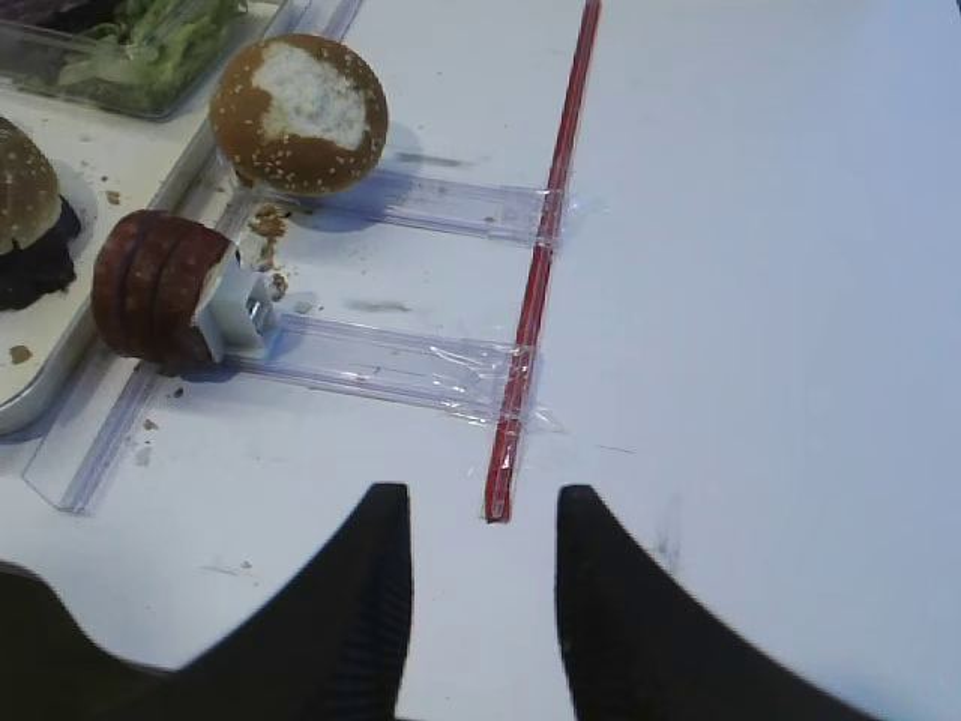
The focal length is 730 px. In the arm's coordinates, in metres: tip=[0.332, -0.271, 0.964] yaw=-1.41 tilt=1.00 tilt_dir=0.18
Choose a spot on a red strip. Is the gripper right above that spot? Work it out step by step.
Red strip: at (502, 466)
Spot straight below the gripper: (486, 713)
Gap right in the picture ~ 0.006 m
Gap up in the picture ~ 0.095 m
Picture right, in the arm's axes = (cos(yaw), sin(yaw)) = (cos(-1.41), sin(-1.41)) = (0.160, -0.987)
Picture up, in the arm's axes = (-sin(yaw), cos(yaw)) = (0.987, 0.160)
Move = gap right * picture right + gap up * picture up = 0.006 * (0.160, -0.987) + 0.095 * (0.987, 0.160) = (0.095, 0.009) m
Target = tip + move = (0.332, -0.271) + (0.095, 0.009) = (0.427, -0.262) m
Length of the move = sqrt(0.095**2 + 0.009**2) = 0.095 m
Lined up (within 0.02 m)? 0.095 >= 0.02, so no
